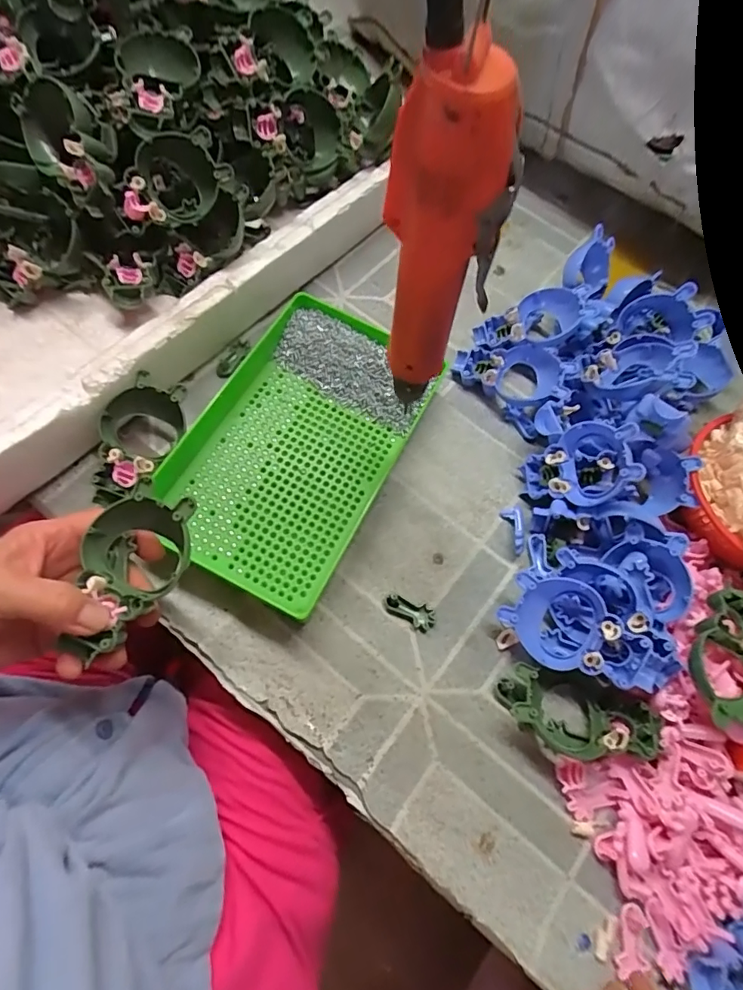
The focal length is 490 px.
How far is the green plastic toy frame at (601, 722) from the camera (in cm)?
32.9
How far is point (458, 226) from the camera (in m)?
0.22
